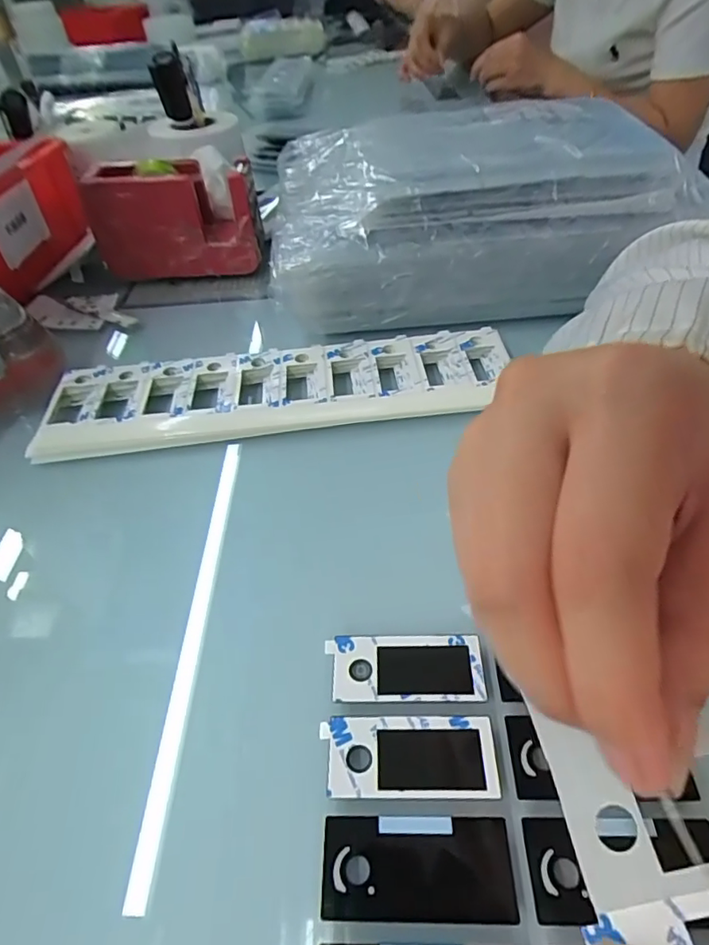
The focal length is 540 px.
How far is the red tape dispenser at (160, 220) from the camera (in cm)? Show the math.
Edge pixels: (87, 217), (260, 217)
Real span ≈ 14.3 cm
Span in the image = 260 - 87 = 173 px
Depth = focal length × real span / span in the image = 540 × 14.3 / 173 = 44.6 cm
